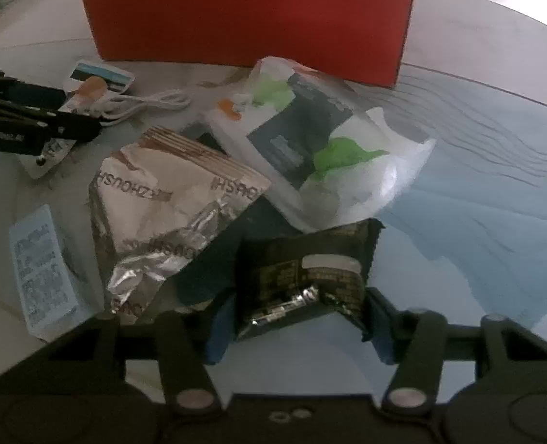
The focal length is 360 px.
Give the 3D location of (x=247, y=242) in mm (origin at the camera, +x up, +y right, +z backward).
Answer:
(-9, -12, -165)

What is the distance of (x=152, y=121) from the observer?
24.8 centimetres

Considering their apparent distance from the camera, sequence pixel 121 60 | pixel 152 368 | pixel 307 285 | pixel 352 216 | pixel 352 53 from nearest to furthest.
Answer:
pixel 307 285 < pixel 152 368 < pixel 352 216 < pixel 352 53 < pixel 121 60

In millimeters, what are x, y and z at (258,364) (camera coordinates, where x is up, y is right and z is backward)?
(-64, -7, -153)

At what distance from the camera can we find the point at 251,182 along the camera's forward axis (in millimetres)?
161

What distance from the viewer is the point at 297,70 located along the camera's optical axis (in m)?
0.194

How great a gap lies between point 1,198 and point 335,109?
0.243 m

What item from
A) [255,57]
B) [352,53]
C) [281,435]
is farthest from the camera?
[255,57]

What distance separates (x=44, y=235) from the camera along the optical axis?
0.159 meters

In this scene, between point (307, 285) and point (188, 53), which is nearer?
point (307, 285)

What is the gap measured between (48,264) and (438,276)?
0.196 m

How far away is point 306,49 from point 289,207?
0.140 meters

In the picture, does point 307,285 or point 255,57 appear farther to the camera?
point 255,57

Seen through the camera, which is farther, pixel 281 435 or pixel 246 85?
pixel 246 85

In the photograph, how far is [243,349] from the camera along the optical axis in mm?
157

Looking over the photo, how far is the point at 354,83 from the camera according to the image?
0.265 metres

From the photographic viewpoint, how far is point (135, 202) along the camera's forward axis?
0.523 feet

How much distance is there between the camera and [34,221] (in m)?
0.165

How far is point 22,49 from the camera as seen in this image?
36.0 centimetres

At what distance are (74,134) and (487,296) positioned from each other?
0.273 m

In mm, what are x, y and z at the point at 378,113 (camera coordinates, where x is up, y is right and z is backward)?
(59, 56, -183)

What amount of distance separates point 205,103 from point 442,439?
0.838 feet

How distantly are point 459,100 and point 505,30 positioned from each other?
220 millimetres
